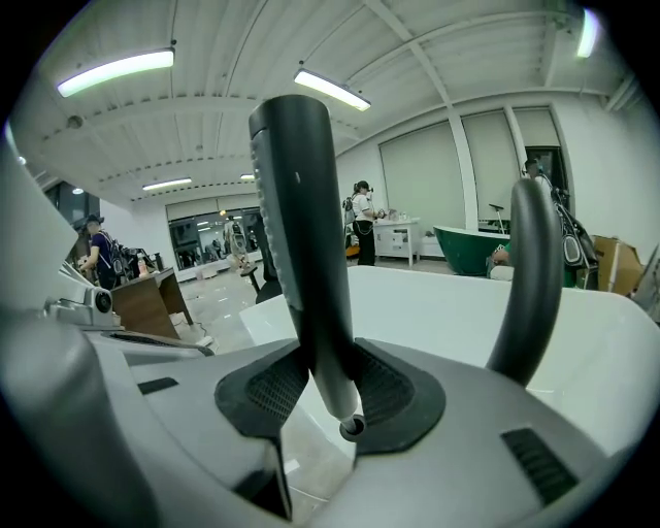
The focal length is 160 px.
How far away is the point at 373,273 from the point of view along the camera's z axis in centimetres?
86.8

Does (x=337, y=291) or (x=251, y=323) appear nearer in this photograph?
(x=337, y=291)

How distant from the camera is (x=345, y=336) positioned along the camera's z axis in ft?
0.229

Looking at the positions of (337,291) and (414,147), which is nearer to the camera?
(337,291)

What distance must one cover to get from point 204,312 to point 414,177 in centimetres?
428.8

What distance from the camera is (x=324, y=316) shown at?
0.065 meters

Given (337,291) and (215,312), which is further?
(215,312)

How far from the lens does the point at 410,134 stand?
2.369 metres

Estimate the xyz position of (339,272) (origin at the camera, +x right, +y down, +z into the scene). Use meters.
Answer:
(0.003, 0.005, 0.066)

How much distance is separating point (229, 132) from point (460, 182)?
13.832 feet

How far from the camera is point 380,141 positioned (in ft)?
9.317

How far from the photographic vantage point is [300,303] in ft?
0.214

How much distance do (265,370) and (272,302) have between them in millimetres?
623

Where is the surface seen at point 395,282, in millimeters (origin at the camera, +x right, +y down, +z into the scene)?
(316, 101, 756)

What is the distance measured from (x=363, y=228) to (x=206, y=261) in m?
4.931

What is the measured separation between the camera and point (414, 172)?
2619 mm

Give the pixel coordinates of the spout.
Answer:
(531, 269)

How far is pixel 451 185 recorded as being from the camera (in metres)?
2.201
